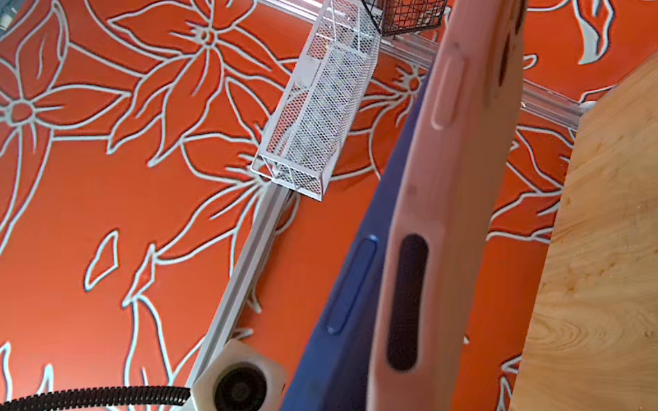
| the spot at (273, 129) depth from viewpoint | 24.0 inches |
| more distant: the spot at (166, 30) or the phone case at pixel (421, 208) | the spot at (166, 30) |
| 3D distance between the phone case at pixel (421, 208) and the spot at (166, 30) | 33.5 inches |
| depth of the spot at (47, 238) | 30.4 inches |
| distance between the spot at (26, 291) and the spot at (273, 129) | 17.2 inches |
